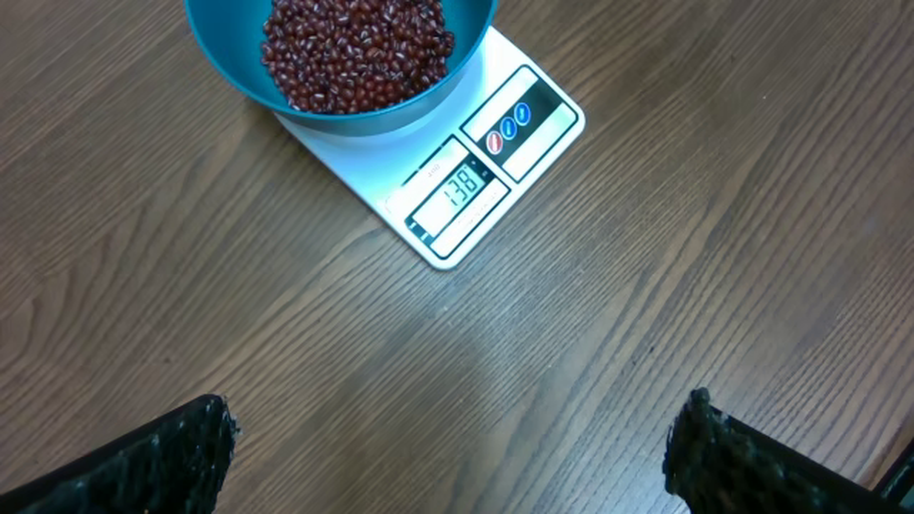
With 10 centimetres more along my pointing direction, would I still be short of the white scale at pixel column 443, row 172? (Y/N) Y
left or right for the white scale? left
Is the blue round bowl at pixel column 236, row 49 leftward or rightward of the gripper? left
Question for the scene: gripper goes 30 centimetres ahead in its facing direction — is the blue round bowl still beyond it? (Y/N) N
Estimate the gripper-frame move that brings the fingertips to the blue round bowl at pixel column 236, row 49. left by 13.0 centimetres, then up by 6.4 centimetres, then forward by 22.4 centimetres
